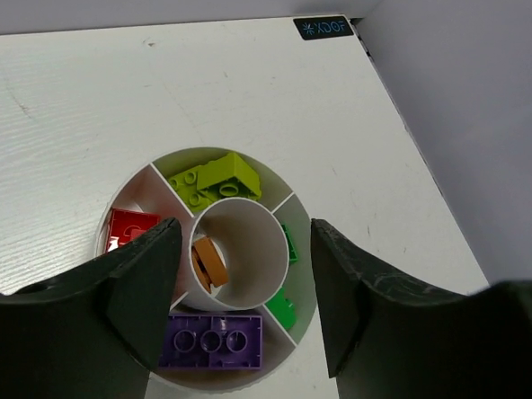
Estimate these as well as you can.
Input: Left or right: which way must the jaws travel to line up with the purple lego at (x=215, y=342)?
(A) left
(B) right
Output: A
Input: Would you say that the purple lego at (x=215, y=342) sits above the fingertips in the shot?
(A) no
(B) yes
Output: A
